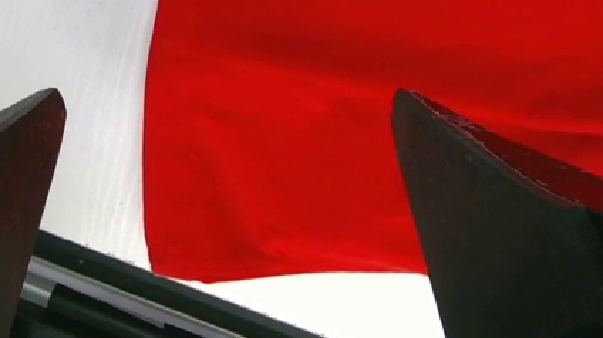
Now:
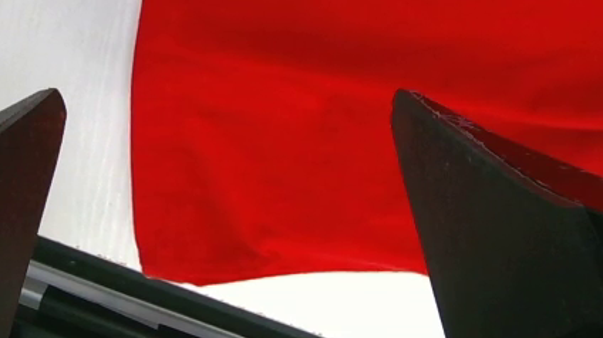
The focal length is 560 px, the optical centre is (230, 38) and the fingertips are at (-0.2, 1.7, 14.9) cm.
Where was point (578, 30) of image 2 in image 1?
[573, 39]
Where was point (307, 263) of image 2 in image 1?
[314, 263]
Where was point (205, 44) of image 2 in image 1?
[217, 47]
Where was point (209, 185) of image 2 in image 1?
[219, 185]
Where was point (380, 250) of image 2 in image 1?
[384, 251]
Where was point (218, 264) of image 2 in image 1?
[225, 263]
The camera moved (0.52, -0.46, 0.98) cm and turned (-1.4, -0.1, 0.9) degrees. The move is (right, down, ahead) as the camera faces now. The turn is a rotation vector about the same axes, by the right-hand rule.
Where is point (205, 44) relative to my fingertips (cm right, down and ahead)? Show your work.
In image 1: (217, 47)
Lens distortion: small
Corrected for the turn = (217, 47) rotated by (1.4, 0.1, -0.9) degrees = (218, 34)
Disparity in x = 218 - 205 = 13 px
Pixels from centre = 218 - 230 = -12 px
Depth = (focal length · move right - pixels from centre · move ahead) / disparity = (560 · 0.52 - (-12) · 0.98) / 13 = (291.2 - (-11.76)) / 13 = 302.96 / 13 = 23.3 cm
Right of the camera = (x - centre x) · depth / focal length = (205 - 230) · 23.3 / 560 = -1.0 cm
Down from the camera = (y - centre y) · depth / focal length = (44 - 38) · 23.3 / 560 = 0.2 cm
From the fingertips = (right, down, depth) - fingertips = (-1.0, 0.2, 23.3) - (-0.2, 1.7, 14.9) = (-0.8, -1.5, 8.4) cm
Between the fingers? no
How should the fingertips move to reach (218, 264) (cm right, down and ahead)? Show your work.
In image 1: (225, 263)
Lens distortion: small
Corrected for the turn = (225, 263) rotated by (1.4, 0.1, -0.9) degrees = (229, 247)
Disparity in y = 247 - 264 = -17 px
Pixels from centre = 247 - 38 = 209 px
Depth = (focal length · move down - pixels from centre · move ahead) / disparity = (560 · (-0.46) - 209 · 0.98) / (-17) = (-257.6 - 204.82) / (-17) = -462.42 / (-17) = 27.2 cm
Right of the camera = (x - centre x) · depth / focal length = (218 - 230) · 27.2 / 560 = -0.6 cm
Down from the camera = (y - centre y) · depth / focal length = (264 - 38) · 27.2 / 560 = 11.0 cm
From the fingertips = (right, down, depth) - fingertips = (-0.6, 11.0, 27.2) - (-0.2, 1.7, 14.9) = (-0.4, 9.3, 12.3) cm
Between the fingers? no
